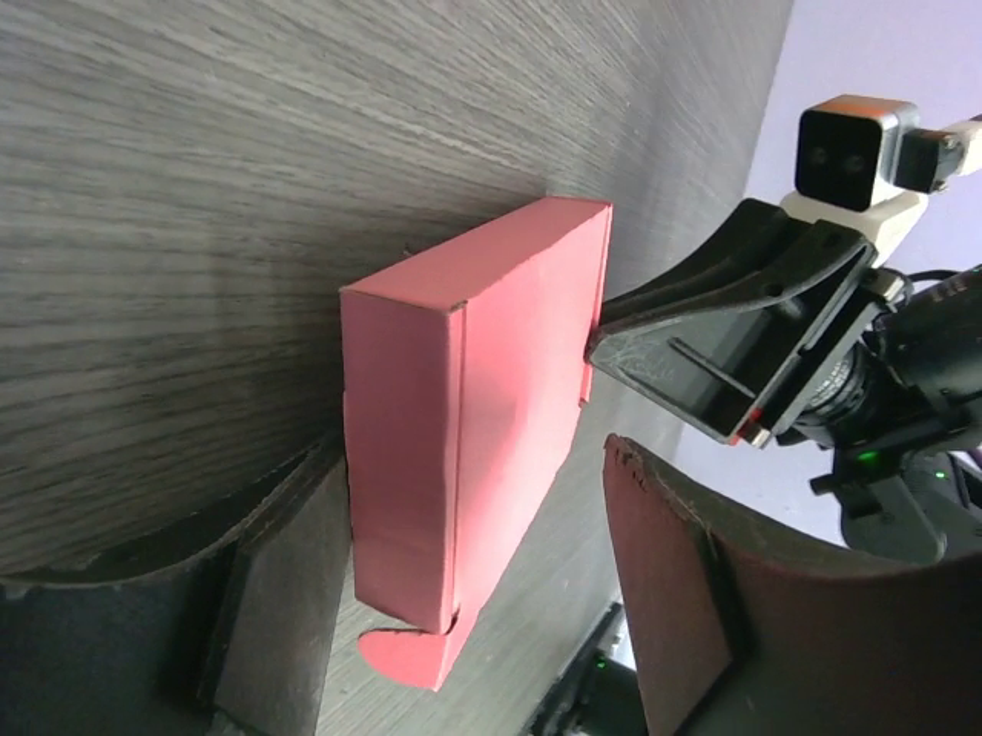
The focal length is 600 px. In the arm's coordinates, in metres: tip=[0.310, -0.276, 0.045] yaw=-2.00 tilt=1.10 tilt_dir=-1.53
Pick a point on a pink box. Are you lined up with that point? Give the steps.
Pink box: at (468, 374)
Going straight down, the gripper lands at: (478, 444)
Offset right in the picture ≈ -0.022 m
Offset up in the picture ≈ 0.031 m
Picture right, in the arm's axes = (cos(yaw), sin(yaw)) = (cos(-2.00), sin(-2.00)) = (-0.416, -0.909)
Picture up, in the arm's axes = (-sin(yaw), cos(yaw)) = (0.909, -0.416)
Move = offset right · picture right + offset up · picture up = -0.022 · (-0.416, -0.909) + 0.031 · (0.909, -0.416) = (0.037, 0.007) m
Goal = tip + move = (0.310, -0.276) + (0.037, 0.007) = (0.347, -0.269) m
Length of the move = √(0.037² + 0.007²) = 0.038 m
Lined up (within 0.02 m)? 0.038 ≥ 0.02, so no
